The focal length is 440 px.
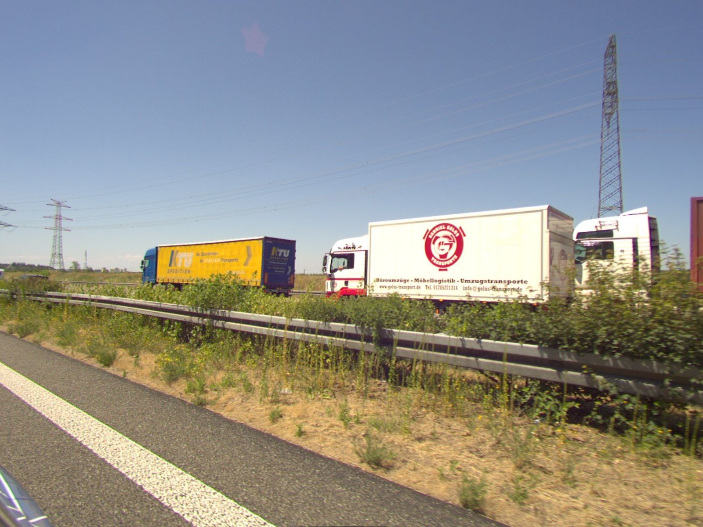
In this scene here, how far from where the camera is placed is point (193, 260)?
31302mm

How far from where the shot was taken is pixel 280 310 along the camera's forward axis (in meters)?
7.09

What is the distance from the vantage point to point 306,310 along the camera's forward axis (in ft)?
20.5

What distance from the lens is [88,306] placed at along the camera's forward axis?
455 inches

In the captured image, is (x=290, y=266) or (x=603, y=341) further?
(x=290, y=266)

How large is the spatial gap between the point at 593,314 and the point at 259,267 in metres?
23.6

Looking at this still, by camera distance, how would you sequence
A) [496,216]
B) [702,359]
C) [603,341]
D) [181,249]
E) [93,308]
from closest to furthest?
[702,359] < [603,341] < [93,308] < [496,216] < [181,249]

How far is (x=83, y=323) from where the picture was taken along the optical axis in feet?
35.7

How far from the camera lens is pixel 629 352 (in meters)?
3.53

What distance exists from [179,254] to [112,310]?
22.7 metres

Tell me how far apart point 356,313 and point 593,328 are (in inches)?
103

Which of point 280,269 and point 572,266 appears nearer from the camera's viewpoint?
point 572,266

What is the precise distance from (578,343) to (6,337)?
1142 centimetres

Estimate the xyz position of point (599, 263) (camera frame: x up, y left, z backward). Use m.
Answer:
(0.00, -2.27, -4.02)

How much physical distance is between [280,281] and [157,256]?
49.9ft

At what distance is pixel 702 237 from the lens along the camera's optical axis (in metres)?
12.7

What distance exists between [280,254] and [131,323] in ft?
48.9

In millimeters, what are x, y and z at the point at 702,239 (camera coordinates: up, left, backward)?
(679, -10173, -12727)

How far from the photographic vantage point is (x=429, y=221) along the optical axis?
46.3 ft

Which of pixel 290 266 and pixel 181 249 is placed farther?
pixel 181 249

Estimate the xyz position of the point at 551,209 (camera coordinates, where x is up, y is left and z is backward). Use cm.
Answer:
(140, -532, -1168)

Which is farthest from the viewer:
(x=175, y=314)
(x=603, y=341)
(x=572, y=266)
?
(x=175, y=314)

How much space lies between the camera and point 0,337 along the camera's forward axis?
9732 mm
